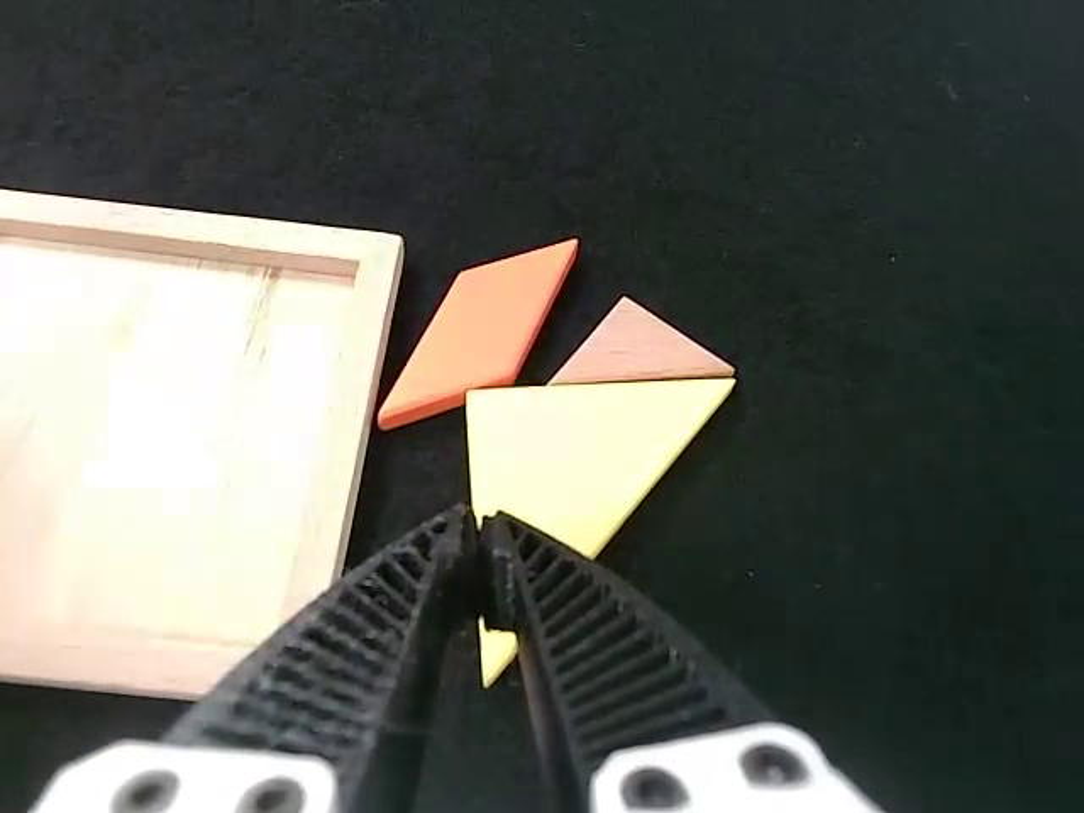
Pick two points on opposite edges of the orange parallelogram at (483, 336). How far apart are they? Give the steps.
Physical span ≈ 2.6 cm
Endpoints: (437, 310), (524, 360)
Apparent span = √((524 - 437)² + (360 - 310)²) = 100 px
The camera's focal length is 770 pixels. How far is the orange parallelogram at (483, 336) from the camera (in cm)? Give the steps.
Distance from the camera = focal length × physical span / apparent span = 770 × 2.6 / 100 = 20.0 cm
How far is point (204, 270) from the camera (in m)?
0.204
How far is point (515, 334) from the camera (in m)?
0.195
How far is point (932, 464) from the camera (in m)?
0.190
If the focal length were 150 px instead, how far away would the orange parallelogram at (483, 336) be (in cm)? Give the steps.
Distance from the camera = focal length × physical span / apparent span = 150 × 2.6 / 100 = 3.9 cm
